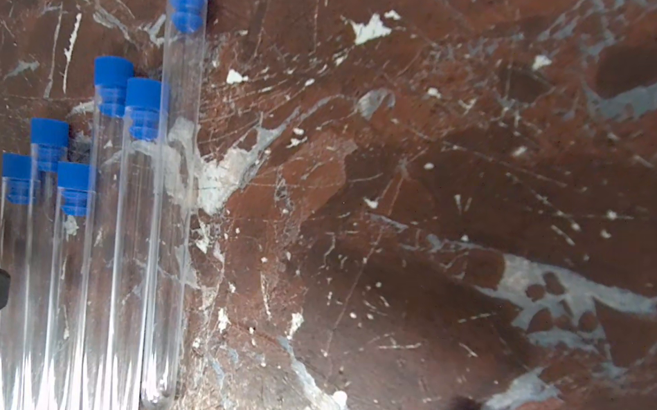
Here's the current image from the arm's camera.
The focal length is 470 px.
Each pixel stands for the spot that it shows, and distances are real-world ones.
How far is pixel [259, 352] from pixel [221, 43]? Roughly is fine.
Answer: 112 millimeters
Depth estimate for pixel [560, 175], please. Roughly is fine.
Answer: 161 millimeters
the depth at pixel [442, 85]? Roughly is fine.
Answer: 167 millimeters
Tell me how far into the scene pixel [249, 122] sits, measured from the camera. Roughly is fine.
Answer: 177 millimeters
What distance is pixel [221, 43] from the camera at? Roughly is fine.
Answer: 180 millimeters
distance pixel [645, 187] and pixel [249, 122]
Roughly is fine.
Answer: 122 millimeters
